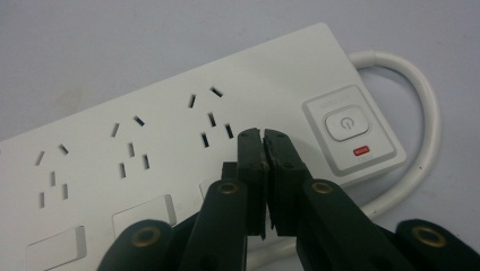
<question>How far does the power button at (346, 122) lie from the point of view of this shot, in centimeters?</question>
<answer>11.1 centimeters</answer>
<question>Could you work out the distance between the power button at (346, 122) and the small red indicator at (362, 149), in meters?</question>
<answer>0.014 meters</answer>
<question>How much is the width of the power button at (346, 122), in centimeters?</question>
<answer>1.8 centimeters</answer>
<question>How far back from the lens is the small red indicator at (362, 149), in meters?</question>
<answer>0.107 meters</answer>
